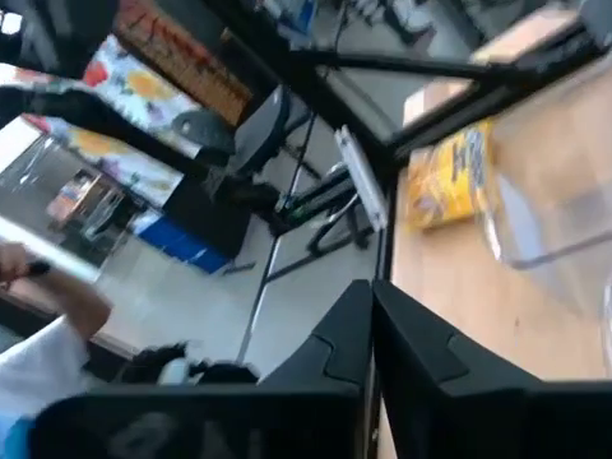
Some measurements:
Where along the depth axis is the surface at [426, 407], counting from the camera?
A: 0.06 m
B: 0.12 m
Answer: A
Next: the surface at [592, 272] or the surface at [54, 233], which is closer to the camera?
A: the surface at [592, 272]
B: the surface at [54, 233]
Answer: A
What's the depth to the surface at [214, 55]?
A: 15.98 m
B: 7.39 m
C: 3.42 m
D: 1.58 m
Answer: C
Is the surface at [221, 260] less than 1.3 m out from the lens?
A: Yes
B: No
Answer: B
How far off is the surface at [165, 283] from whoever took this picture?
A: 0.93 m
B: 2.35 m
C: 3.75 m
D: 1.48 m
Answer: C
